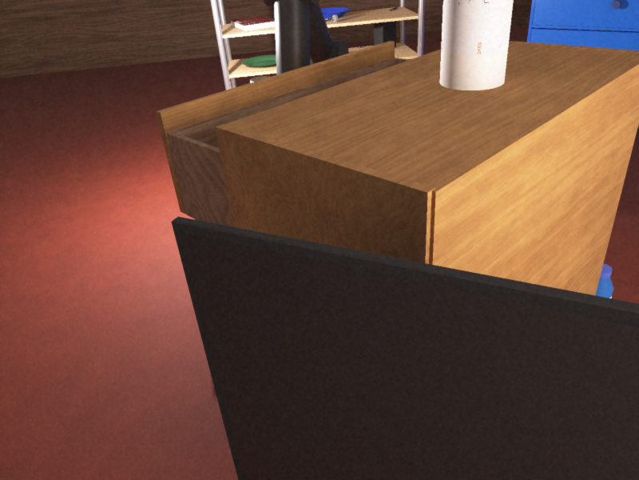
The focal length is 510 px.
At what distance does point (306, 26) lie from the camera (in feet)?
3.465

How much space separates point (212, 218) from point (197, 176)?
0.197 feet

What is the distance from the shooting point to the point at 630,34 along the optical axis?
65.30 inches

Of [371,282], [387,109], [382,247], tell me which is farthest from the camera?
[387,109]

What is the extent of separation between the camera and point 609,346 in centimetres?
27.0

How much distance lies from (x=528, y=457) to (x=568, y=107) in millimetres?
349

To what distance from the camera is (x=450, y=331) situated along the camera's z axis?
312 mm

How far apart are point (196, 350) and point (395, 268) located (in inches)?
29.92

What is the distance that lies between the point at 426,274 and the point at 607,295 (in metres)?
0.753

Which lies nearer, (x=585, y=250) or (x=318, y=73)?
(x=585, y=250)

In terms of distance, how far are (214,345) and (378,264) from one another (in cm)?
18.9

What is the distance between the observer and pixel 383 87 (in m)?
0.633

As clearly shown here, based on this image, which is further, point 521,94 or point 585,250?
point 585,250

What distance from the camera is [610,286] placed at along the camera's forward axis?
90.0 centimetres

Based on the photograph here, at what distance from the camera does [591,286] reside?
0.836 metres

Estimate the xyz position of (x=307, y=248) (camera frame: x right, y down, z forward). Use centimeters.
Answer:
(-0.8, 0.5, 33.1)

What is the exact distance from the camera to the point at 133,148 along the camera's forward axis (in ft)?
6.582

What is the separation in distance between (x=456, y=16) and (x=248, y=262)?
0.387 meters

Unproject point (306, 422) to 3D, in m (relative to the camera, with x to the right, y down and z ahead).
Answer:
(-0.011, 0.153, 0.429)

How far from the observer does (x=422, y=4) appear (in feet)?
5.600

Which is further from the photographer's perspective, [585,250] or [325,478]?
[585,250]

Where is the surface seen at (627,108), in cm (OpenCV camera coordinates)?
(39.8, -17.0, 66.0)

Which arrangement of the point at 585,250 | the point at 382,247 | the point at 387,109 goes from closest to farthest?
the point at 382,247 → the point at 387,109 → the point at 585,250
